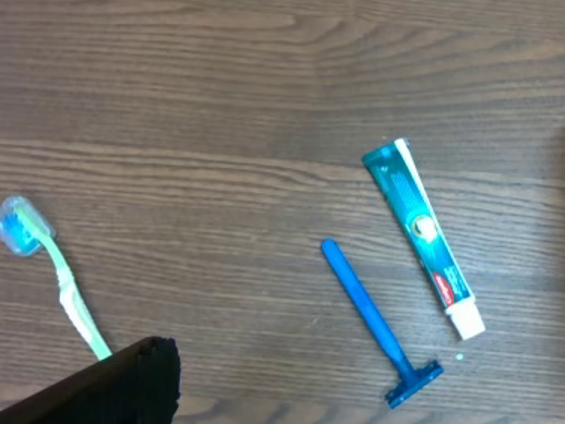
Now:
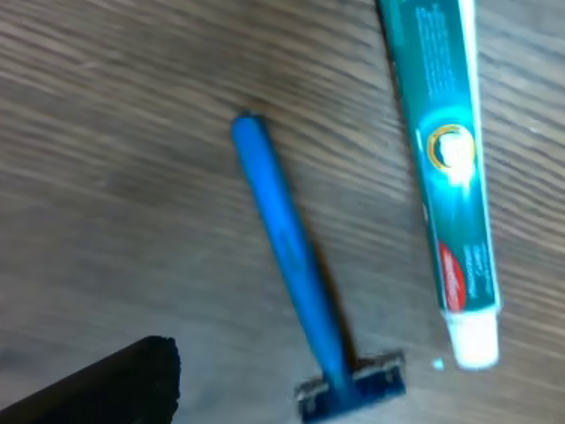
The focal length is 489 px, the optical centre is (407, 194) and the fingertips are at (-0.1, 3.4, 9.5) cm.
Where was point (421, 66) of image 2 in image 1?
[399, 196]
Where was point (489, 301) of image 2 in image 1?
[467, 295]
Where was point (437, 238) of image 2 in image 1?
[430, 271]
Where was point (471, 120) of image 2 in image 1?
[428, 211]
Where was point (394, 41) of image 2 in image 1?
[385, 190]
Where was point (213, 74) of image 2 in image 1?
[308, 228]
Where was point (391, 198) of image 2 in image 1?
[405, 265]
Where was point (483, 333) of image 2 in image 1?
[470, 314]
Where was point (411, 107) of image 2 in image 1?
[399, 215]
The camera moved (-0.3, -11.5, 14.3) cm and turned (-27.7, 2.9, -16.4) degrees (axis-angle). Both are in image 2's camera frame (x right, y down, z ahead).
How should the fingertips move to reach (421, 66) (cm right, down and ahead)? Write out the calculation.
Match in image 1: (399, 196)
Lens distortion: small
Corrected for the turn = (399, 196) rotated by (27.7, -2.9, 16.4) degrees = (408, -64)
Disparity in y = -64 - 66 = -130 px
Pixels from centre = -64 - 194 = -258 px
Depth = (focal length * move down - pixels from centre * move ahead) / disparity = (489 * (-11.5) - (-258) * 14.3) / (-130) = (-5623.5 - (-3689.4)) / (-130) = -1934.1 / (-130) = 14.9 cm
Right of the camera = (x - centre x) * depth / focal length = (421 - 407) * 14.9 / 489 = 0.4 cm
Down from the camera = (y - centre y) * depth / focal length = (66 - 194) * 14.9 / 489 = -3.9 cm
From the fingertips = (right, down, depth) - fingertips = (0.4, -3.9, 14.9) - (-0.1, 3.4, 9.5) = (0.5, -7.3, 5.4) cm
If I closed now, would that point be between the fingertips? no
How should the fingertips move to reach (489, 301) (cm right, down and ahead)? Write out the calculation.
Match in image 1: (467, 295)
Lens distortion: small
Corrected for the turn = (467, 295) rotated by (27.7, -2.9, 16.4) degrees = (446, 67)
Disparity in y = 67 - 301 = -234 px
Pixels from centre = 67 - 194 = -127 px
Depth = (focal length * move down - pixels from centre * move ahead) / disparity = (489 * (-11.5) - (-127) * 14.3) / (-234) = (-5623.5 - (-1816.1)) / (-234) = -3807.4 / (-234) = 16.3 cm
Right of the camera = (x - centre x) * depth / focal length = (489 - 407) * 16.3 / 489 = 2.7 cm
Down from the camera = (y - centre y) * depth / focal length = (301 - 194) * 16.3 / 489 = 3.6 cm
From the fingertips = (right, down, depth) - fingertips = (2.7, 3.6, 16.3) - (-0.1, 3.4, 9.5) = (2.8, 0.2, 6.8) cm
If I closed now, would that point be between the fingertips? no
